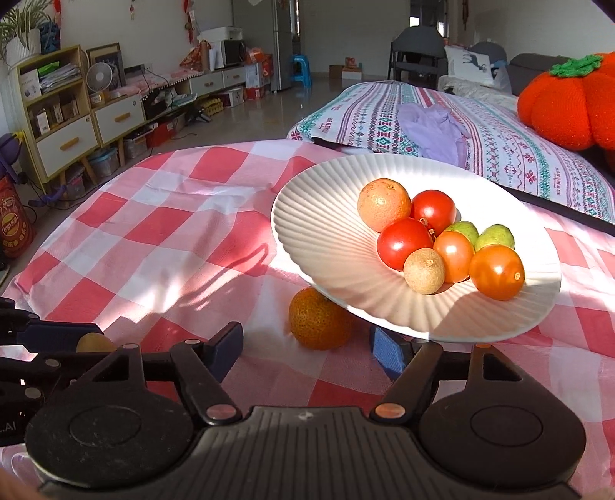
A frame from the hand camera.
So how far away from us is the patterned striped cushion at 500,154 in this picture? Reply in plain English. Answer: Maybe 269 millimetres.
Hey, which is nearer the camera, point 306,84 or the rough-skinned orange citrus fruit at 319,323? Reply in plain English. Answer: Pretty sure it's the rough-skinned orange citrus fruit at 319,323.
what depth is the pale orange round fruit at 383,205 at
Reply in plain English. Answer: Somewhere near 193 millimetres.
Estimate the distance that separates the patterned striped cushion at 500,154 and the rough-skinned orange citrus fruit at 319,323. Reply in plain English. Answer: My estimate is 307 millimetres.
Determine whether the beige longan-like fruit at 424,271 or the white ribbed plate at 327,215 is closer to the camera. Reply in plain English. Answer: The nearer one is the beige longan-like fruit.
